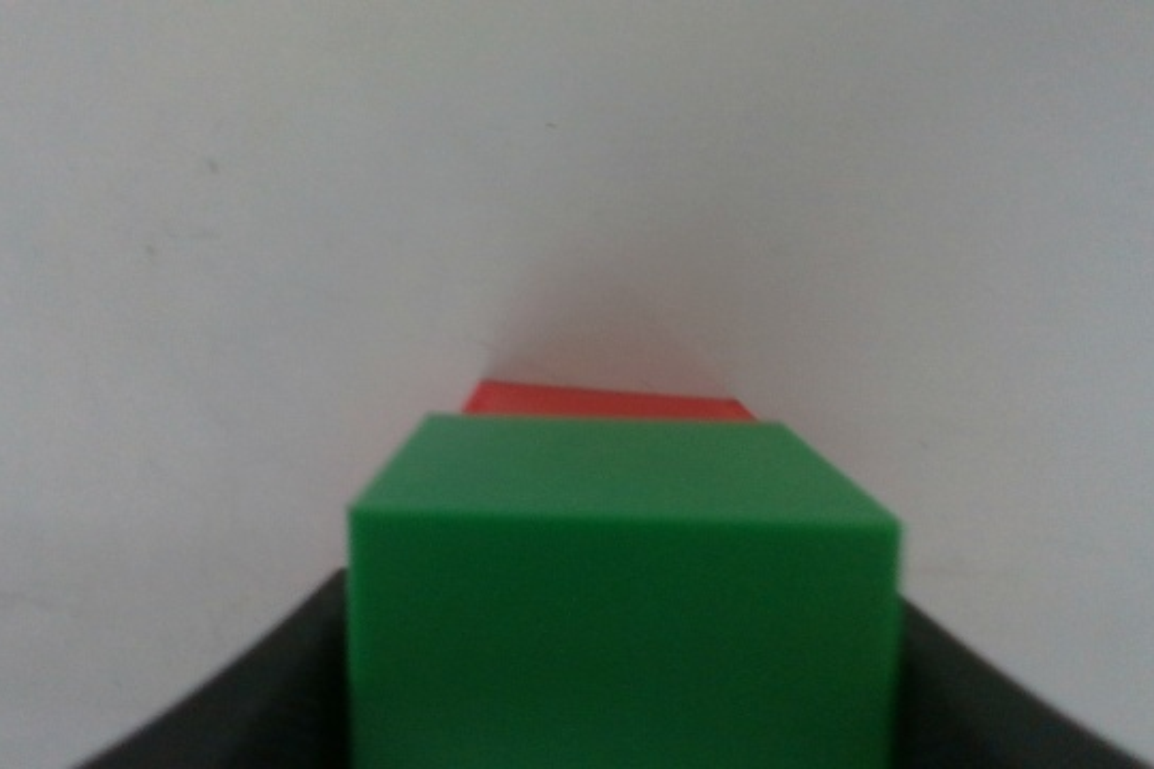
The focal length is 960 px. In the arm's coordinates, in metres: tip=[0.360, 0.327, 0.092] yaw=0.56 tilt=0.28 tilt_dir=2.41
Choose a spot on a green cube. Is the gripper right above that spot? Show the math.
Green cube: at (622, 622)
Going straight down, the gripper lands at: (599, 642)
Gap right in the picture: about 0.003 m
Gap up in the picture: about 0.011 m
Picture right, in the arm's axes = (cos(yaw), sin(yaw)) = (cos(0.56), sin(0.56)) = (0.847, 0.531)
Picture up, in the arm's axes = (-sin(yaw), cos(yaw)) = (-0.531, 0.847)
Move = gap right * picture right + gap up * picture up = 0.003 * (0.847, 0.531) + 0.011 * (-0.531, 0.847) = (-0.003, 0.011) m
Target = tip + move = (0.360, 0.327) + (-0.003, 0.011) = (0.357, 0.338) m
Length of the move = sqrt((-0.003)^2 + 0.011^2) = 0.011 m
Lined up (within 0.02 m)? 0.011 < 0.02, so yes
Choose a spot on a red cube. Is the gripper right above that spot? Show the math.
Red cube: at (605, 402)
Going straight down, the gripper lands at: (599, 642)
Gap right in the picture: about 0.000 m
Gap up in the picture: about 0.022 m
Picture right, in the arm's axes = (cos(yaw), sin(yaw)) = (cos(0.56), sin(0.56)) = (0.847, 0.531)
Picture up, in the arm's axes = (-sin(yaw), cos(yaw)) = (-0.531, 0.847)
Move = gap right * picture right + gap up * picture up = 0.000 * (0.847, 0.531) + 0.022 * (-0.531, 0.847) = (-0.012, 0.019) m
Target = tip + move = (0.360, 0.327) + (-0.012, 0.019) = (0.348, 0.346) m
Length of the move = sqrt((-0.012)^2 + 0.019^2) = 0.022 m
Lined up (within 0.02 m)? 0.022 >= 0.02, so no
